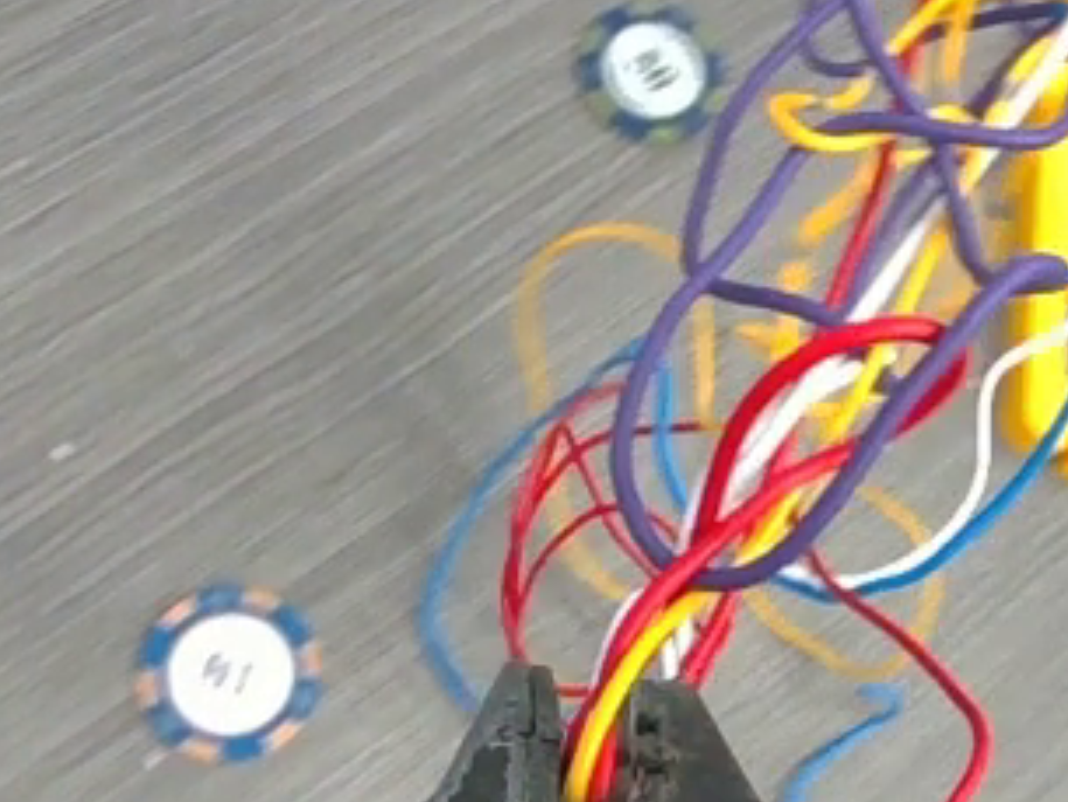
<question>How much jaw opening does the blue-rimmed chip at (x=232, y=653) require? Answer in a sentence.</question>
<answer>I'd put it at 40 mm.</answer>
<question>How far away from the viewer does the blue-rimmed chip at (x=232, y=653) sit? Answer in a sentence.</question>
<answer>It's roughly 346 mm from the lens.</answer>
